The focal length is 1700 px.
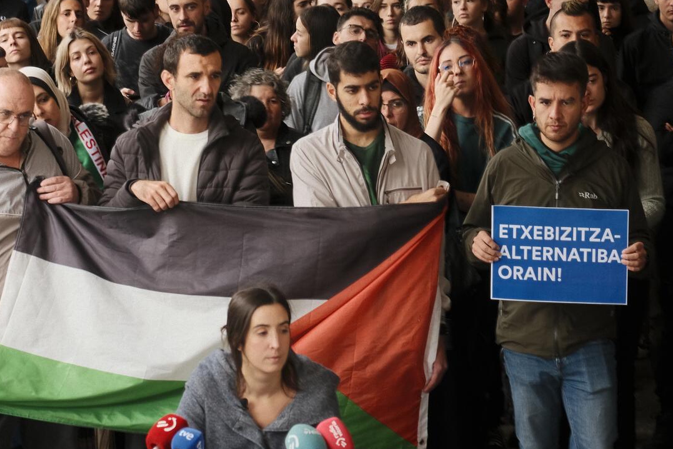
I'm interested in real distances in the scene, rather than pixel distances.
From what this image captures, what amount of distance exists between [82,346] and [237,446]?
127 centimetres

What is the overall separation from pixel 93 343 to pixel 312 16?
3721 mm

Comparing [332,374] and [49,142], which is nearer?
[332,374]

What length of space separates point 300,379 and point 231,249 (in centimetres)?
110

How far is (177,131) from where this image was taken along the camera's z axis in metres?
6.86

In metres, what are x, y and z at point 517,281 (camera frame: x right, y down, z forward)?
(0.68, 0.21, 6.44)

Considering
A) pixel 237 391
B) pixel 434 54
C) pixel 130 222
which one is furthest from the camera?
pixel 434 54

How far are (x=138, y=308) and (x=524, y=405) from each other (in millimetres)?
1547

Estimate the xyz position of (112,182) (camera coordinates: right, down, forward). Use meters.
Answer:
(-0.91, -0.17, 6.83)

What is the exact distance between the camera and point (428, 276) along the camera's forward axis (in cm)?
673

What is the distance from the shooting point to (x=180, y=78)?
6.76 meters

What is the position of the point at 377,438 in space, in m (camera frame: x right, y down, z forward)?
(0.16, 0.84, 6.73)

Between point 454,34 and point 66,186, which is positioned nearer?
point 66,186

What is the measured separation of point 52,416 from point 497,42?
4.81 metres

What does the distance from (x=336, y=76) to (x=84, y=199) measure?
3.74 ft

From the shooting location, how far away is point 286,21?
10919 millimetres

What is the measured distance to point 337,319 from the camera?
263 inches

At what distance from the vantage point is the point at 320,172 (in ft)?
22.4

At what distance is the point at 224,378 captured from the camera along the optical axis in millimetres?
5644

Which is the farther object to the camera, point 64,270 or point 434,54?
point 434,54

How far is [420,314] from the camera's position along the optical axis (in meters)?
6.73

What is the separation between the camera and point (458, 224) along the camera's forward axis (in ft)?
23.9

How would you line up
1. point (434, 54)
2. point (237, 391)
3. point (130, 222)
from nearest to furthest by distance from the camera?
point (237, 391)
point (130, 222)
point (434, 54)
